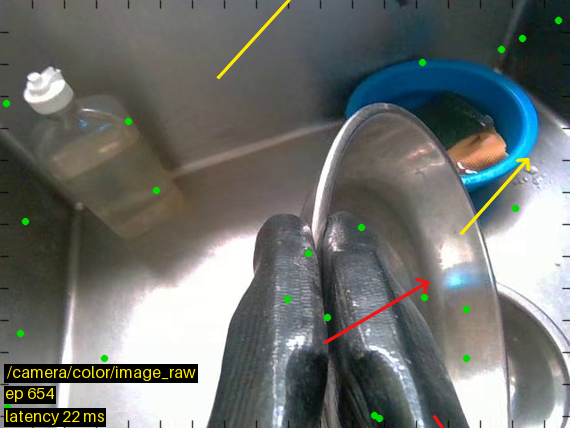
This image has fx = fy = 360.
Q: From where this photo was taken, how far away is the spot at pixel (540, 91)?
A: Looking through the camera, the spot at pixel (540, 91) is about 37.0 centimetres away.
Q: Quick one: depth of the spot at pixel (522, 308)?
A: The distance between the lens and the spot at pixel (522, 308) is 21.7 centimetres.
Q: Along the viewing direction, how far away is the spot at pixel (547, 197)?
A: The spot at pixel (547, 197) has a depth from the camera of 32.2 centimetres.
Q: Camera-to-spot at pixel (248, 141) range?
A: The camera sees the spot at pixel (248, 141) at a depth of 39.4 centimetres.
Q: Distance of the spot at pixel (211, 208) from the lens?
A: Looking through the camera, the spot at pixel (211, 208) is about 37.1 centimetres away.
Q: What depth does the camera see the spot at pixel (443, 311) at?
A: The range from the camera to the spot at pixel (443, 311) is 19.5 centimetres.
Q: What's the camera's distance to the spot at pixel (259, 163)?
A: Relative to the camera, the spot at pixel (259, 163) sits at a depth of 39.5 centimetres.
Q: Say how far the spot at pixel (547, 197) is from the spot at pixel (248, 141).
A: The distance from the spot at pixel (547, 197) to the spot at pixel (248, 141) is 29.8 centimetres.
